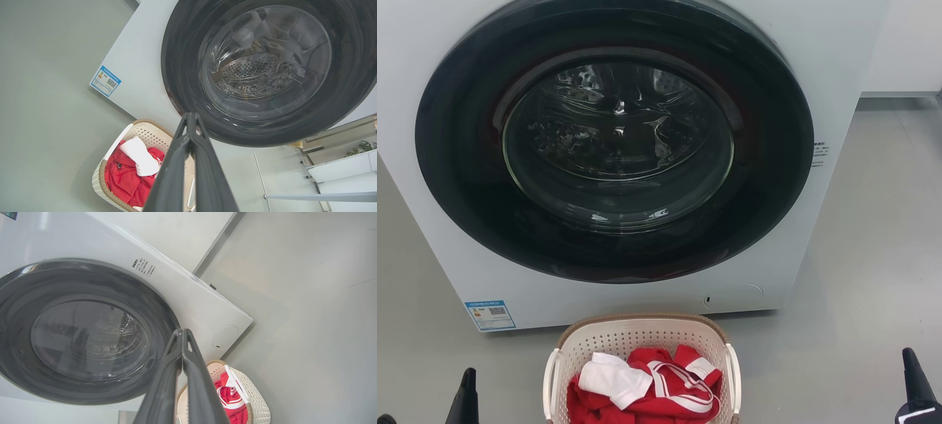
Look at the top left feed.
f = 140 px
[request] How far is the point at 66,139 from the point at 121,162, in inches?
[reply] About 7.0 inches.
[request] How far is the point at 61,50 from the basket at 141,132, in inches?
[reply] About 16.6 inches.
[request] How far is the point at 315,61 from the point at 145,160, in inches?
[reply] About 20.1 inches.
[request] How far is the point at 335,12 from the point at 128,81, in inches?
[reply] About 20.2 inches.
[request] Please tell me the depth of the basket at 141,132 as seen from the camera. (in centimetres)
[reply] About 49.5 centimetres from the camera.
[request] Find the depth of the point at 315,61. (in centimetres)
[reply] I'd say 32.0 centimetres.
